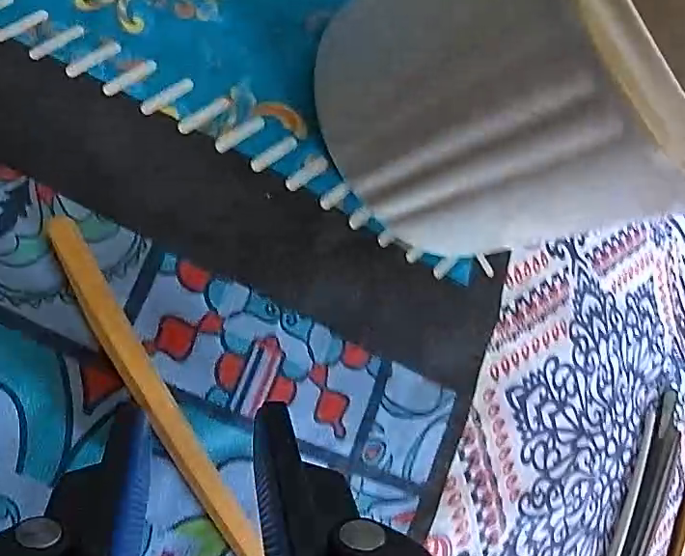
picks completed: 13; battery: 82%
> Depth of the surface at x=105, y=529 from the viewer? Tell me briefly.
About 7.5 cm from the camera.
> Find the depth of the point @ x=524, y=57. Tell me briefly.
I'd estimate 9.3 cm.
> Okay, the surface at x=76, y=406 versus the surface at x=366, y=124: which one's closer to the camera? Tell me briefly.
The surface at x=76, y=406, by the look of it.
> Can you measure the surface at x=201, y=413 to the point @ x=524, y=57? Tell me briefly.
I'd say 10.1 cm.
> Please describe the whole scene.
A dark two-jawed gripper points at colourful patterned fabrics, with a thin wooden stick lying near its jaws. A shiny silver metal object sits at the upper right. A black band with a row of short pale strips along its edge crosses the view.
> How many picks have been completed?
13 picks
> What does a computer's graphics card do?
It processes and produces the images shown on the screen.
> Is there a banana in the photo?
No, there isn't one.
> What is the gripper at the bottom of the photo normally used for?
It is normally used for grasping and holding objects.
